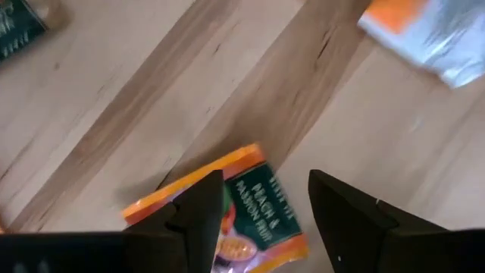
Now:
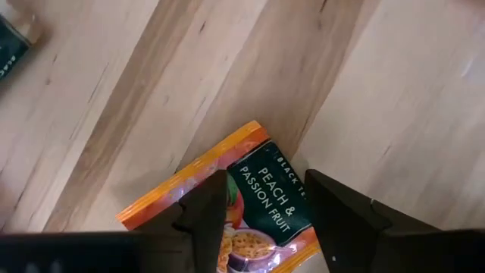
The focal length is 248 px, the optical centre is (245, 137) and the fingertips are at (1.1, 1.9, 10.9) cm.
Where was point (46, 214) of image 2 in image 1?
[31, 193]
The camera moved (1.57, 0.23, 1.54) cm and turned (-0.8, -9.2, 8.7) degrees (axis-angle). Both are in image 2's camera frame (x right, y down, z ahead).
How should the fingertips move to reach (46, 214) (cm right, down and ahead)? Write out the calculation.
Same point in image 1: (31, 193)
Lens distortion: small
With the camera's turn undone = (31, 193) rotated by (0.8, 9.2, -8.7) degrees = (102, 209)
Disparity in x = 102 - 46 = 56 px
Pixels from centre = 102 - 245 = -143 px
Depth = (focal length * move right - pixels from centre * move ahead) / disparity = (248 * 1.57 - (-143) * 1.54) / 56 = (389.36 - (-220.22)) / 56 = 609.58 / 56 = 10.9 cm
Right of the camera ≈ -8.9 cm
Down from the camera ≈ 3.4 cm
From the fingertips = (right, down, depth) - fingertips = (-8.9, 3.4, 10.9) - (1.1, 1.9, 10.9) = (-10.0, 1.5, 0.0) cm
Between the fingers? no
